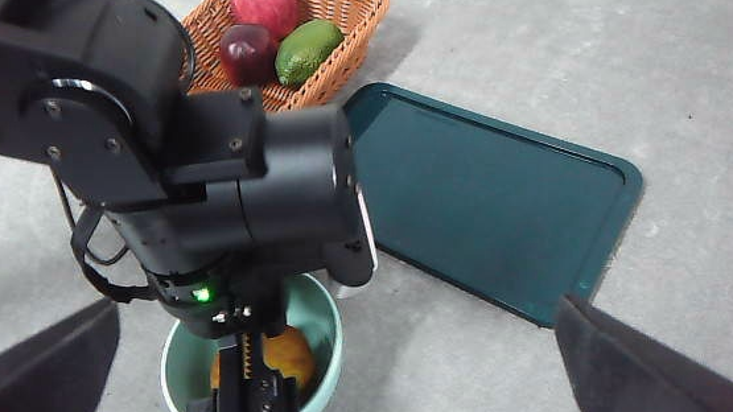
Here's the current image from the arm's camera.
farthest of the orange-brown fruit and the plate:
the plate
the wicker basket depth (from camera):
0.620 m
farther of the green fruit at (307,52) and the mint-teal bowl:
the green fruit
the green fruit at (307,52) real-world length:
0.076 m
the dark red fruit at (248,54) depth value:
0.573 m
distance from the green fruit at (307,52) to the mint-teal bowl at (324,320):
0.264 m
